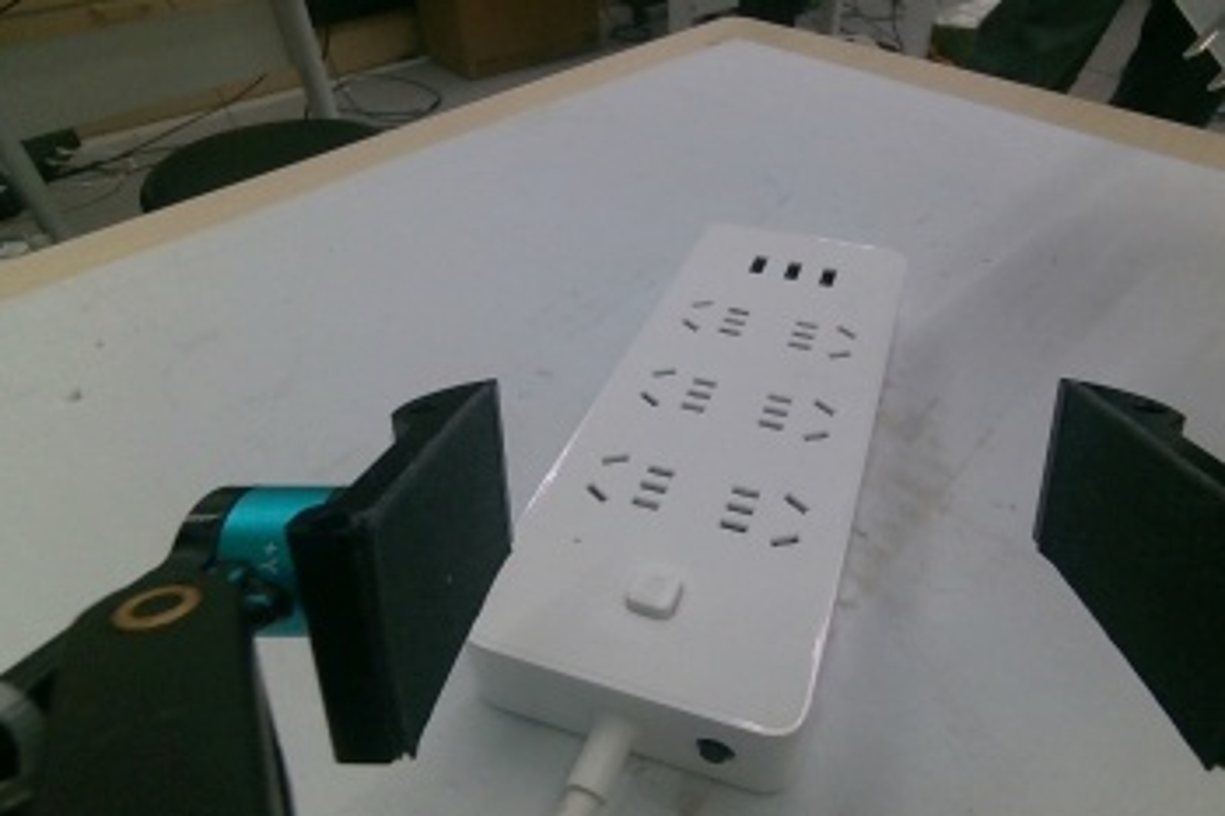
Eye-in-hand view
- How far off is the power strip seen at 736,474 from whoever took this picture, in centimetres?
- 21.9 centimetres
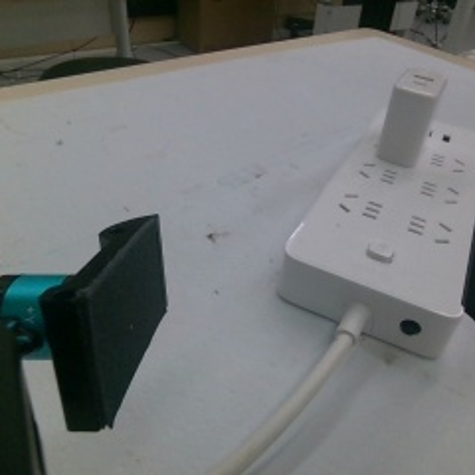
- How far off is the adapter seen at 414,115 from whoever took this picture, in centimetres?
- 26.1 centimetres
